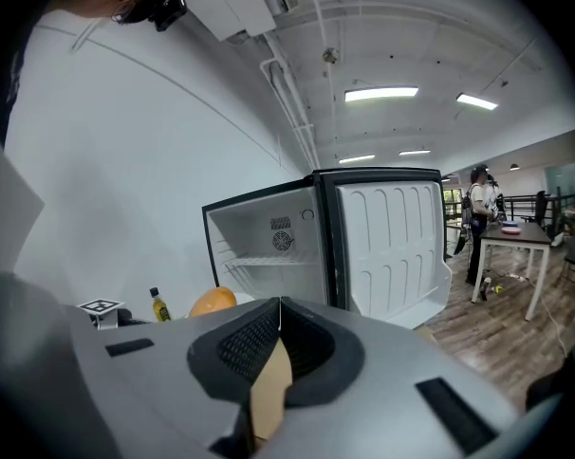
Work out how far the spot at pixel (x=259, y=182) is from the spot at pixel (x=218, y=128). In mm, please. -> About 666 millimetres, straight-line.
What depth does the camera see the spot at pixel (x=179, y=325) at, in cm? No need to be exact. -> It's roughly 6 centimetres from the lens.
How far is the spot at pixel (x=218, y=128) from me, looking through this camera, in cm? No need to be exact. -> The camera is 88 centimetres from the spot at pixel (x=218, y=128).
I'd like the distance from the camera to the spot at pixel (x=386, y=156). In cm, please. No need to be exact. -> 359 centimetres or so.
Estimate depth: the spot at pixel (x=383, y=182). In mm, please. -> It's 276 millimetres away.
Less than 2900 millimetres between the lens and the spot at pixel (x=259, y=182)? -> Yes
